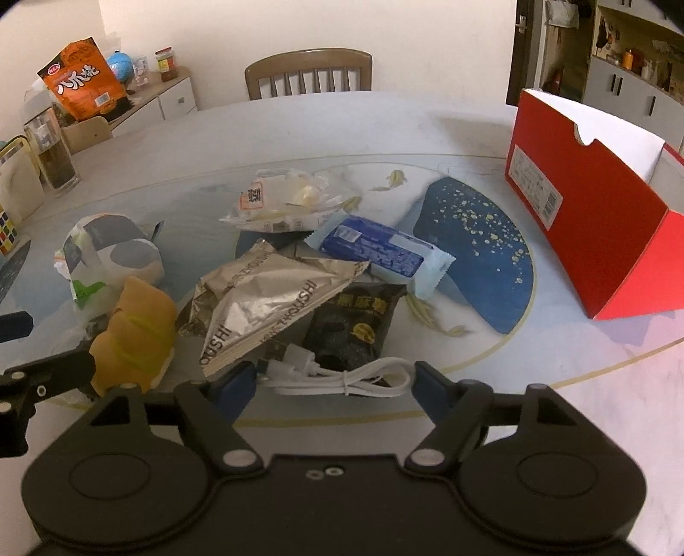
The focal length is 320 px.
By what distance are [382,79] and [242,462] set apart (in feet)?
4.289

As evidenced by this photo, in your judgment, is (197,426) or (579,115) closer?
(197,426)

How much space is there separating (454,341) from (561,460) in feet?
0.371

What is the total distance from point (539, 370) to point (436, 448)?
11.6cm

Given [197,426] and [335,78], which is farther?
[335,78]

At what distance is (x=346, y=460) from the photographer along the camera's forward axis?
5.7cm

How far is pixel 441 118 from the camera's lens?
0.383 meters

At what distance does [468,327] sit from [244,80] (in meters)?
1.151

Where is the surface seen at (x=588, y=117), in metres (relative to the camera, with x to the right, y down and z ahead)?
(0.283, -0.205, 0.246)

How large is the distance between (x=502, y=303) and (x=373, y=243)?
0.086 meters

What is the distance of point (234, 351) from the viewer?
124mm

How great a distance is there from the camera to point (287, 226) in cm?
20.0

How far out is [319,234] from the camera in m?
0.196

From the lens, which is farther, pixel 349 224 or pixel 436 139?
pixel 436 139

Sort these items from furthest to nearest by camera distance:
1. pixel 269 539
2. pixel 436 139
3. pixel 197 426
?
pixel 436 139, pixel 197 426, pixel 269 539

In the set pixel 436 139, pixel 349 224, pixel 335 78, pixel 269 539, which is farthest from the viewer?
pixel 335 78

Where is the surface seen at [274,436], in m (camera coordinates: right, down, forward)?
(-0.032, 0.065, 0.134)

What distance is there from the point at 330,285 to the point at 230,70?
1.122 m

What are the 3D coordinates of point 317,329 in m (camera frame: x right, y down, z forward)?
(-0.012, 0.016, 0.147)

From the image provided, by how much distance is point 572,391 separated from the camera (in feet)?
0.428

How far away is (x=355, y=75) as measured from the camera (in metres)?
0.995

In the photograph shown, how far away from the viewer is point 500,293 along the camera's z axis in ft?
0.592

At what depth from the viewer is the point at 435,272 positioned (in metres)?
0.180
